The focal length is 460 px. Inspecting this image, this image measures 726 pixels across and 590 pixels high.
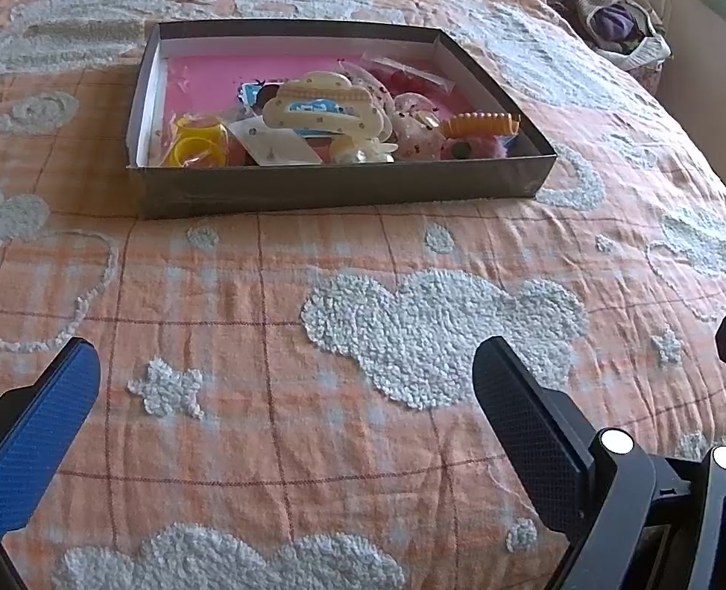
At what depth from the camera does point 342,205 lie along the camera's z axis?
29.0 centimetres

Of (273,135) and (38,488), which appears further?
(273,135)

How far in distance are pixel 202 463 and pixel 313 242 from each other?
142mm

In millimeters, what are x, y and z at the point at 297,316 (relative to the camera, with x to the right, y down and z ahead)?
(-34, 11, 239)

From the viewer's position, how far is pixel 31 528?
0.15 metres

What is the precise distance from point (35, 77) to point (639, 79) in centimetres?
170.4

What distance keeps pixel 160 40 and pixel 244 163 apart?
0.633 ft

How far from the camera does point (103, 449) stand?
0.577ft

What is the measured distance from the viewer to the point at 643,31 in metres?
1.25

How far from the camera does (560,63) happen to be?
556 mm

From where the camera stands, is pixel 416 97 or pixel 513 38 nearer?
pixel 416 97

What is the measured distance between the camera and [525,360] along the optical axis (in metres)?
0.26

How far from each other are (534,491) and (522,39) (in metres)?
0.68

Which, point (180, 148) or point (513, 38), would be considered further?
point (513, 38)

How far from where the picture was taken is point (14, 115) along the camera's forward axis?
0.905 ft

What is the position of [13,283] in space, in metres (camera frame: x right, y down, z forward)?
(-0.191, 0.001, 0.201)

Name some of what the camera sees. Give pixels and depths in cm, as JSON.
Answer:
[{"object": "shallow grey cardboard box", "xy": [342, 185], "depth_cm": 27.4}, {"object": "orange comb-like clip", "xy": [482, 124], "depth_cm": 31.7}, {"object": "bedspread", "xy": [208, 280], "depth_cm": 23.7}]

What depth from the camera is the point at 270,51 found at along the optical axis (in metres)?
0.40
